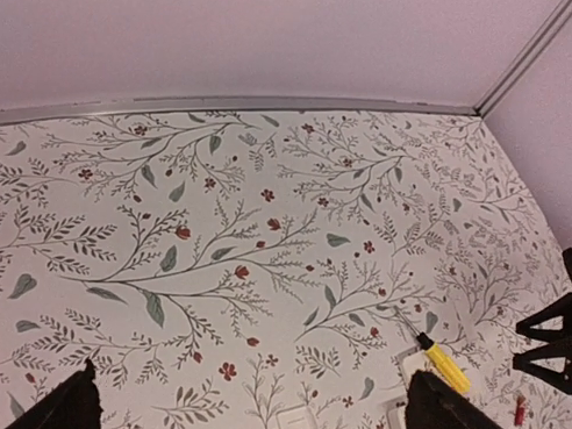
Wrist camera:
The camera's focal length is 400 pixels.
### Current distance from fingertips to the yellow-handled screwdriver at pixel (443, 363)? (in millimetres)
Distance from the claw tips to the yellow-handled screwdriver at pixel (443, 363) is estimated at 404 millimeters.

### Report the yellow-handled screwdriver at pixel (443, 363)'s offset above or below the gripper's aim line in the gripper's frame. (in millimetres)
The TCP, moving up or down in the gripper's own frame to center on the yellow-handled screwdriver at pixel (443, 363), needs to go 261 millimeters down.

